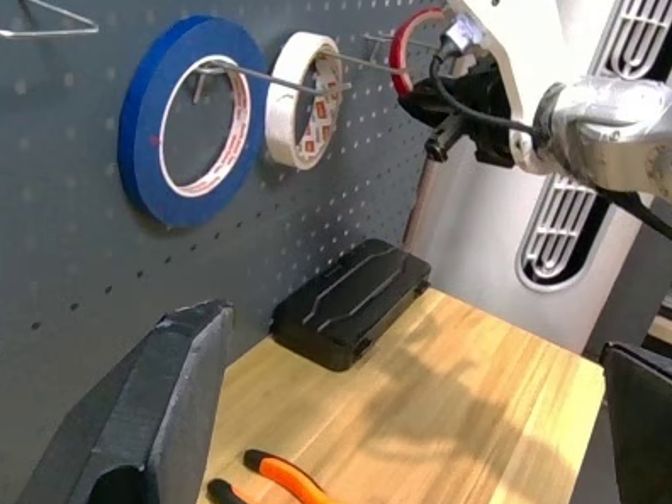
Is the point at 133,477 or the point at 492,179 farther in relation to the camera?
the point at 492,179

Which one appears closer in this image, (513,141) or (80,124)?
(80,124)

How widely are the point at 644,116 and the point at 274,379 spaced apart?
33.7cm

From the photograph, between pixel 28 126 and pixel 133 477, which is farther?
pixel 28 126

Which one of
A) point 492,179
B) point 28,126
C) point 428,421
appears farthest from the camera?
point 492,179

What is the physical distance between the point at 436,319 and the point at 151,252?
1.119 ft

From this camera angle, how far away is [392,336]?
620 millimetres

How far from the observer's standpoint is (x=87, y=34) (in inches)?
12.27

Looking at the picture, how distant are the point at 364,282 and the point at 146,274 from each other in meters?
0.27

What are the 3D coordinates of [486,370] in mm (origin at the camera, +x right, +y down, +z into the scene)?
(134, 107, 589)

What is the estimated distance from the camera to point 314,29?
1.558 ft

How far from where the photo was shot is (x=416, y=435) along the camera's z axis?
506 mm

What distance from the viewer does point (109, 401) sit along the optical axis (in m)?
0.09

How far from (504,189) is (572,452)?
55.4 cm

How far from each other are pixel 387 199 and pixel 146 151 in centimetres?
38.5

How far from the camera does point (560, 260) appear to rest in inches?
41.95

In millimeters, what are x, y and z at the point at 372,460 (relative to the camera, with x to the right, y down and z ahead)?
(26, 152, 479)

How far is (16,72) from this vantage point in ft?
0.94

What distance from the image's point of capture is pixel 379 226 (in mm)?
702

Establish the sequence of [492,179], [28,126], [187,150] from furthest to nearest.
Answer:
[492,179] → [187,150] → [28,126]

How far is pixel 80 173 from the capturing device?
0.33 metres

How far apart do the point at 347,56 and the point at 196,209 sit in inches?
6.63

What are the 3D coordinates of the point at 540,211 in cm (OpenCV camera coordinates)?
(30.9, -6.2, 101.2)
